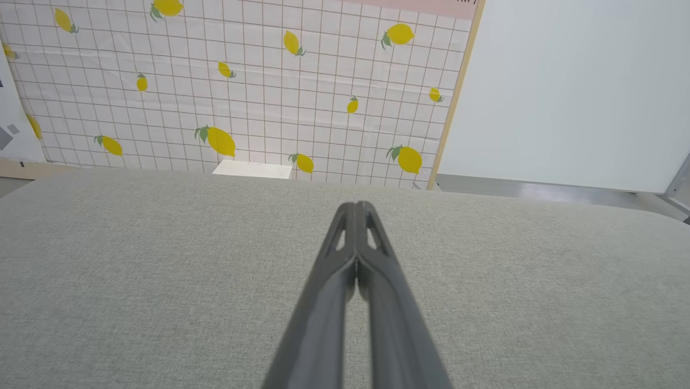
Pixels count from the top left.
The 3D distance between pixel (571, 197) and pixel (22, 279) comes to 157.0 centimeters.
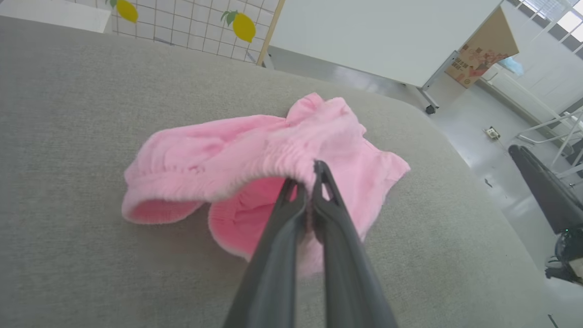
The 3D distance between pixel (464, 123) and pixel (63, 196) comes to 216.0 centimeters.
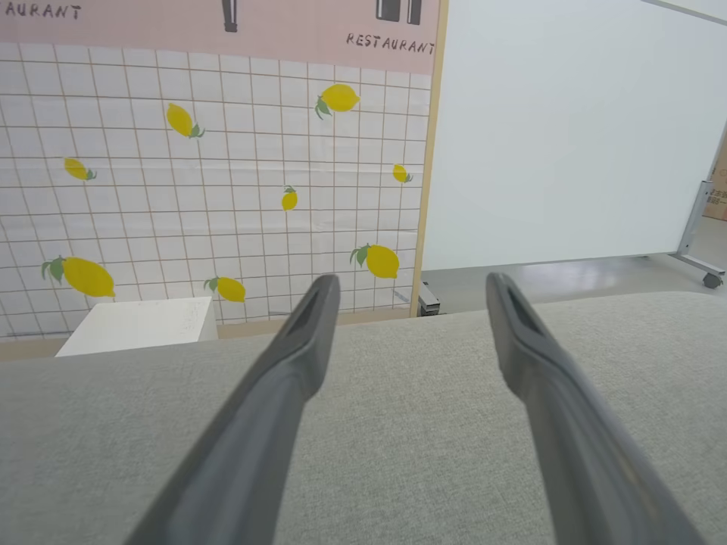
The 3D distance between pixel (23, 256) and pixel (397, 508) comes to 85.0 centimeters.
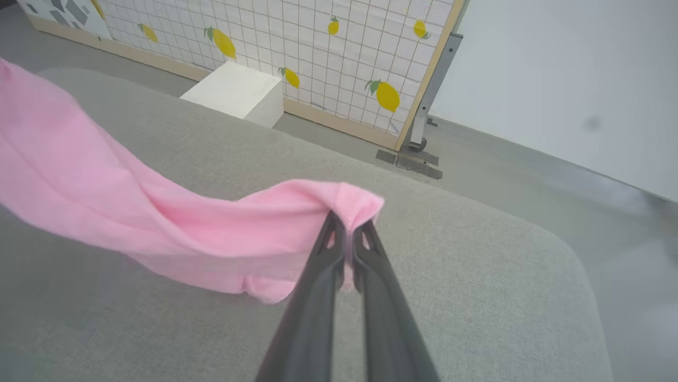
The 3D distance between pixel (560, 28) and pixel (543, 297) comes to 71.4 centimeters.
